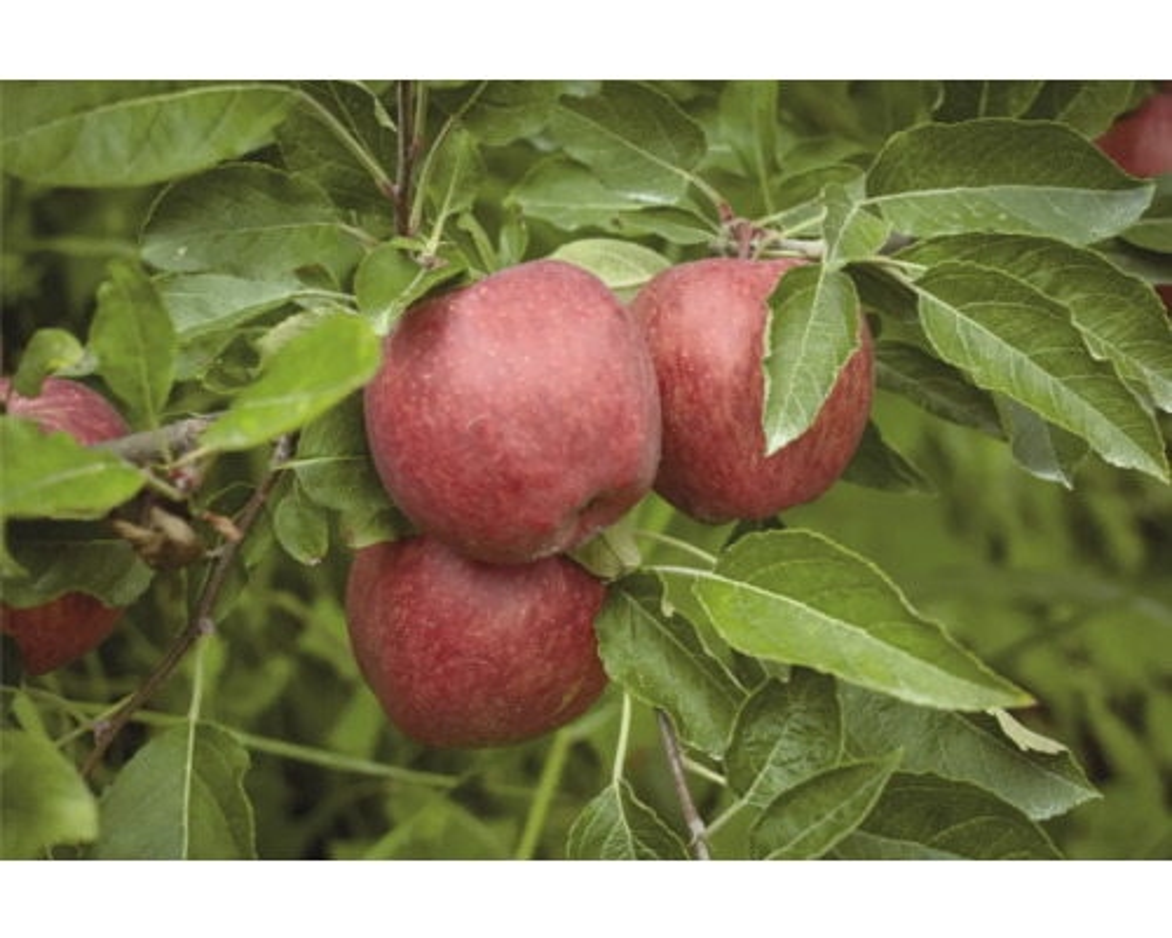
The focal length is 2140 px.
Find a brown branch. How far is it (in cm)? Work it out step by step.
Location: (200, 610)
Opposite edges: (87, 775), (294, 434)
Apparent size = √((294 − 87)² + (775 − 434)²) = 399 px
Physical size ≈ 10.5 cm
Depth = focal length × physical size ÷ apparent size = 2140 × 10.5 ÷ 399 = 56.3 cm
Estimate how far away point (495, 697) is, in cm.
57.3
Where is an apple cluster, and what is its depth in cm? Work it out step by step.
Location: (554, 474)
Opposite edges: (366, 681), (765, 263)
Apparent size = √((765 − 366)² + (681 − 263)²) = 578 px
Physical size ≈ 15.1 cm
Depth = focal length × physical size ÷ apparent size = 2140 × 15.1 ÷ 578 = 55.9 cm
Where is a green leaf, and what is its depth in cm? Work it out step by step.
Location: (840, 622)
Opposite edges: (718, 566), (1027, 702)
Apparent size = √((1027 − 718)² + (702 − 566)²) = 338 px
Physical size ≈ 8.2 cm
Depth = focal length × physical size ÷ apparent size = 2140 × 8.2 ÷ 338 = 51.9 cm
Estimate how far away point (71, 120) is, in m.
0.503
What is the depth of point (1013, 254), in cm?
56.9
